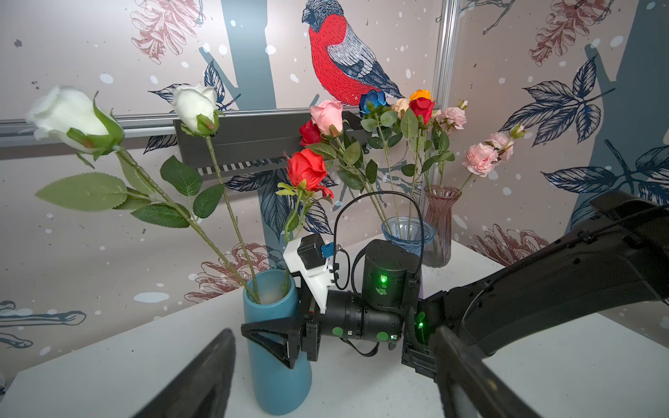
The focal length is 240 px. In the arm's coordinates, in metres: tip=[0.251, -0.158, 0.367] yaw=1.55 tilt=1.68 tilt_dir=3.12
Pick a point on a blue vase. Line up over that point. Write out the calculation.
Blue vase: pixel (282, 386)
Where the gripper would land: below the image
Offset right in the image: about -0.085 m
Offset up in the image: about 0.178 m
Image right, in the arm's axes = (cos(yaw), sin(yaw)) = (cos(1.55), sin(1.55)) = (0.021, 1.000)
Image up, in the arm's axes = (-sin(yaw), cos(yaw)) = (-1.000, 0.021)
Move = offset right * image right + offset up * image up = -0.085 * (0.021, 1.000) + 0.178 * (-1.000, 0.021) = (-0.180, -0.081) m
Target = tip + move = (0.251, -0.158) + (-0.180, -0.081) = (0.071, -0.239) m
Length of the move = sqrt((-0.180)^2 + (-0.081)^2) = 0.197 m
Lined up already (within 0.02 m)? 0.197 >= 0.02, so no
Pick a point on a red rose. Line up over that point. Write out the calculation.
Red rose: pixel (305, 164)
Where the gripper would land: below the image
Offset right in the image: about -0.041 m
Offset up in the image: about 0.307 m
Image right, in the arm's axes = (cos(yaw), sin(yaw)) = (cos(1.55), sin(1.55)) = (0.021, 1.000)
Image up, in the arm's axes = (-sin(yaw), cos(yaw)) = (-1.000, 0.021)
Move = offset right * image right + offset up * image up = -0.041 * (0.021, 1.000) + 0.307 * (-1.000, 0.021) = (-0.308, -0.035) m
Target = tip + move = (0.251, -0.158) + (-0.308, -0.035) = (-0.057, -0.193) m
Length of the move = sqrt((-0.308)^2 + (-0.035)^2) = 0.310 m
Lined up already (within 0.02 m)? 0.310 >= 0.02, so no
